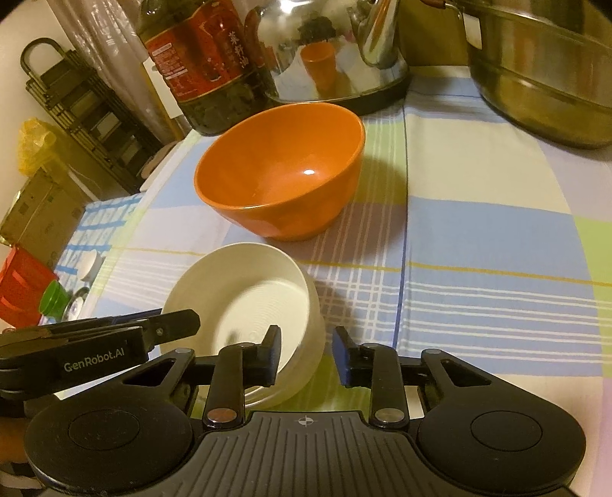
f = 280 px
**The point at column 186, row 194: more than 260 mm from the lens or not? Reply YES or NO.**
YES

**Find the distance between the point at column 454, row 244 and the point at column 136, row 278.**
~336 mm

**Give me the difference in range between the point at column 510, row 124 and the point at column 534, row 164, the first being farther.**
~40 mm

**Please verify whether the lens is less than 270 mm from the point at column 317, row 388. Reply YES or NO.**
YES

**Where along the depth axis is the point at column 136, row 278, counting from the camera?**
~301 mm

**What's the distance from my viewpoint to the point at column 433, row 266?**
~202 mm

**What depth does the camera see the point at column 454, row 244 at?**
~205 mm

